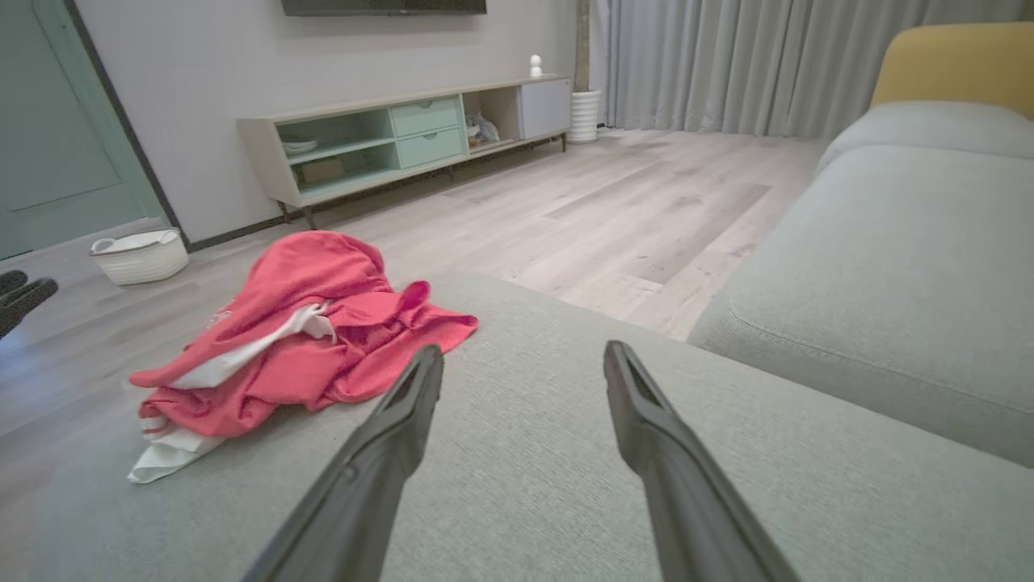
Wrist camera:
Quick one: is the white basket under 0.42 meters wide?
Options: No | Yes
Yes
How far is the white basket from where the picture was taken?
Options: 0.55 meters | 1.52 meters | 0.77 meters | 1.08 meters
1.52 meters
